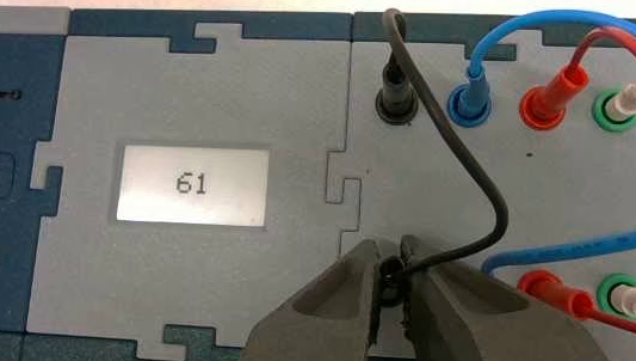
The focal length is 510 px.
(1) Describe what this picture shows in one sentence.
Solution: A dark gripper holds the end of a black cable over a grey and dark blue panel with a small display reading 61 and several black, blue, red and green sockets and plugs.
(2) What depth does the camera see the black plug at <396, 93> at? (Unit: centimeters)
Solution: Approximately 14.5 centimeters
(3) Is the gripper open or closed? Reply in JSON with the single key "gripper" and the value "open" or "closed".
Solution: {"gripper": "closed"}
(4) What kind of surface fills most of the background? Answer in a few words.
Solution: Grey and dark blue interlocking panels
